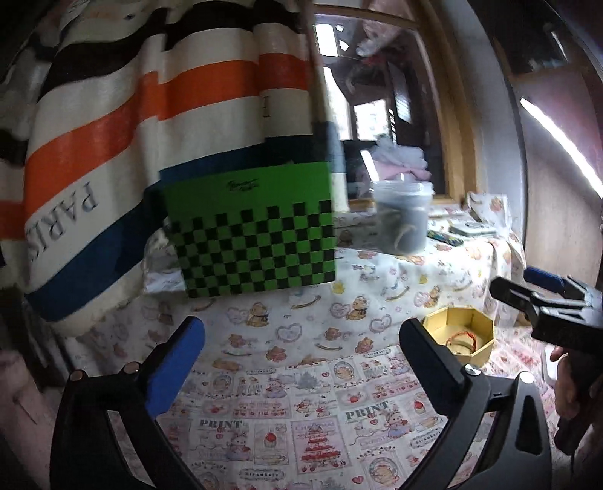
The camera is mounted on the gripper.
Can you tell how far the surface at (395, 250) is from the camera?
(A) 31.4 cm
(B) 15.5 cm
(A)
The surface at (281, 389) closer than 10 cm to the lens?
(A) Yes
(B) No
(B)
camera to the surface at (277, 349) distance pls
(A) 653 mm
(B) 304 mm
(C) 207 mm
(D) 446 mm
(B)
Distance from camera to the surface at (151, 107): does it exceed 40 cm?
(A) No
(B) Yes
(A)
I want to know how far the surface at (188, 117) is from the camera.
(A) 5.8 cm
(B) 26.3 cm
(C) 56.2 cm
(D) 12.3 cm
(B)
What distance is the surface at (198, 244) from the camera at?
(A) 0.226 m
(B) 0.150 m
(A)
